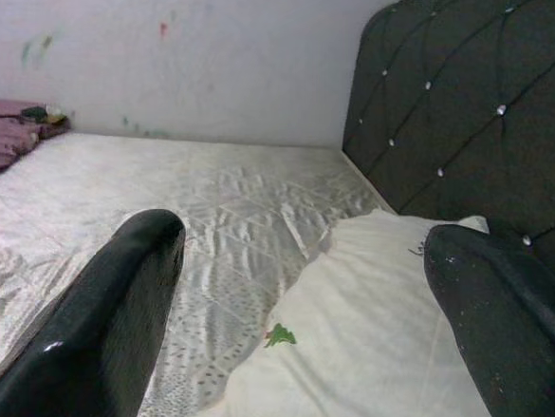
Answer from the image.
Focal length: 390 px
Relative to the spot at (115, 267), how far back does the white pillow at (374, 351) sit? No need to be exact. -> About 0.34 m.
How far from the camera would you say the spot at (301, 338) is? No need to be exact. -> Its depth is about 0.45 m.
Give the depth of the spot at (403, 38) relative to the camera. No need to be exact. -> It's 1.09 m away.
